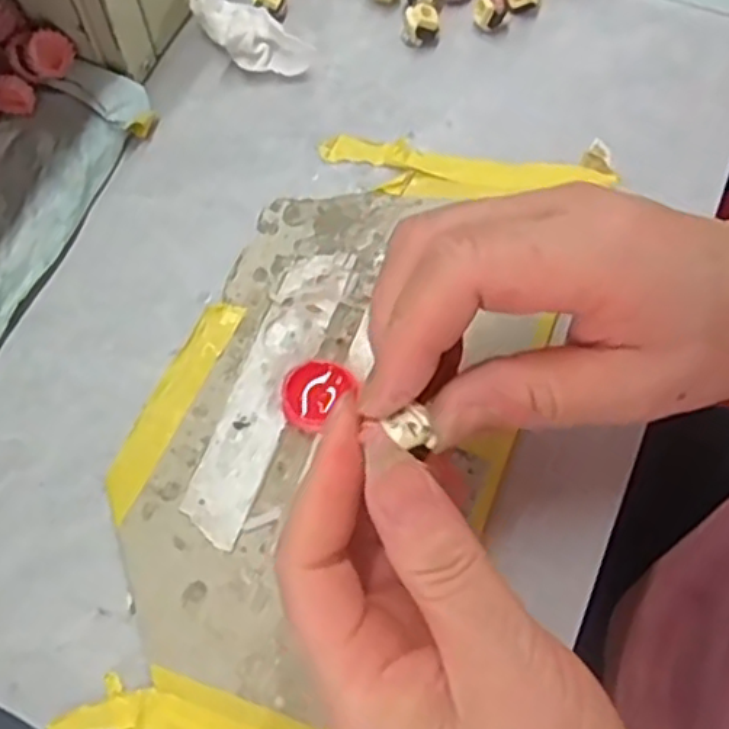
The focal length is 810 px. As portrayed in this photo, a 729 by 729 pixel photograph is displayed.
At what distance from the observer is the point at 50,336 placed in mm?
309

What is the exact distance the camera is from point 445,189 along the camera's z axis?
33.3cm

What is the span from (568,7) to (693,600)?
0.287 m

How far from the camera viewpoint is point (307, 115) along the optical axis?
1.155ft

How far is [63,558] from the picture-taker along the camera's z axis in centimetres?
27.3

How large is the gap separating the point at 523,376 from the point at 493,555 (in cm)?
8.6

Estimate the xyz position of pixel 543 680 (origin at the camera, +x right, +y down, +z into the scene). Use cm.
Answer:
(4.2, 7.5, 19.5)

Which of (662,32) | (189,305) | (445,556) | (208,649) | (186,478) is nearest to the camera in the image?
(445,556)

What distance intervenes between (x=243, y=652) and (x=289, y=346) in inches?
4.30

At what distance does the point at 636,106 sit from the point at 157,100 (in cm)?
20.9

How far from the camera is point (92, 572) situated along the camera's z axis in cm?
27.1

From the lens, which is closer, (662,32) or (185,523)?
(185,523)

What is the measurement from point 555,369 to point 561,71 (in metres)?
0.199

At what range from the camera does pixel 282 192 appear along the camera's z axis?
337 mm

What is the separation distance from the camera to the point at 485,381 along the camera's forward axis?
21.1 cm

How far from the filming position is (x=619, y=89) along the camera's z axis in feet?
1.165

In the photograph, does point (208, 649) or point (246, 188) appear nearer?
point (208, 649)

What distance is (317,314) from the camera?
30.8cm

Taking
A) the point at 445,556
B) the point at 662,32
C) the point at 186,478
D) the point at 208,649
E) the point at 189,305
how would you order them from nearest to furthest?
the point at 445,556
the point at 208,649
the point at 186,478
the point at 189,305
the point at 662,32

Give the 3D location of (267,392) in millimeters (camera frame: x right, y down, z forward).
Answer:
(-36, 10, 297)

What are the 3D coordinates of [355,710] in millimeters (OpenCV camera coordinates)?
(-3, 85, 201)

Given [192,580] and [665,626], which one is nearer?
[192,580]

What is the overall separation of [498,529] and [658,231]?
0.378ft
